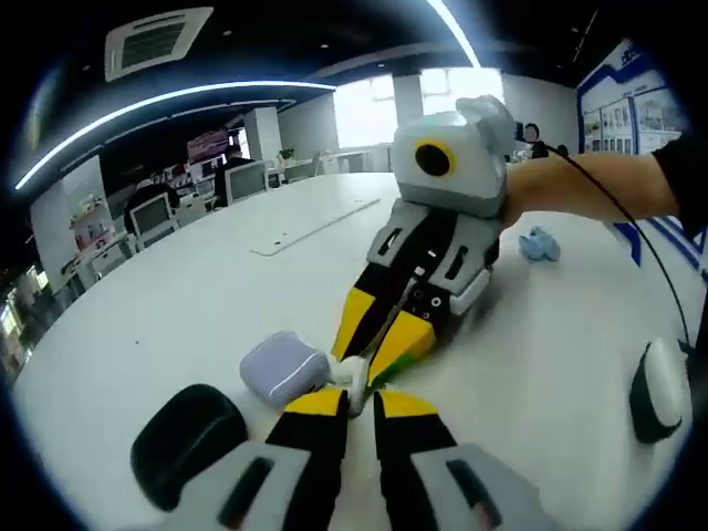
the point at [289, 141] distance to camera (m): 5.558
closer to camera (the point at [365, 449] vs the point at [506, 360]): point at [365, 449]
distant one of the point at [287, 379], the point at [555, 329]: point at [555, 329]
3D dist the earbud at pixel [350, 372] to the point at [289, 141] (m): 7.025
spatial distance the point at [398, 230] to the point at [287, 379] (m): 0.123
depth to the earbud at pixel [350, 372] (m): 0.127
viewer distance to the point at [423, 186] (m): 0.139
distance camera to the point at [398, 230] (m): 0.164
